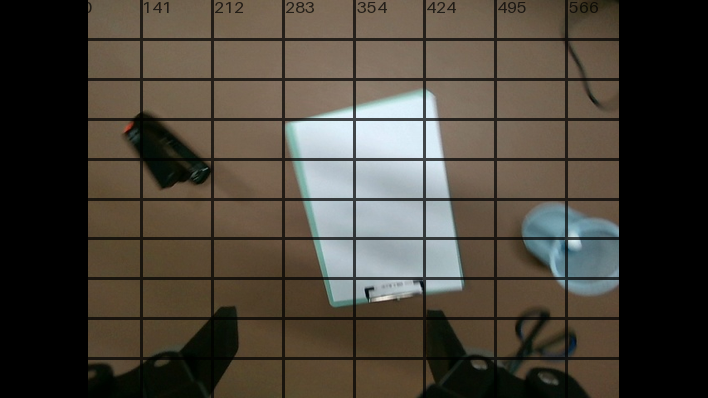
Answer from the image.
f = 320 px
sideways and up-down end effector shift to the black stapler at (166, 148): Left: 10.6 inches / up: 3.9 inches
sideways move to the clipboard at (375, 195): Right: 1.8 inches
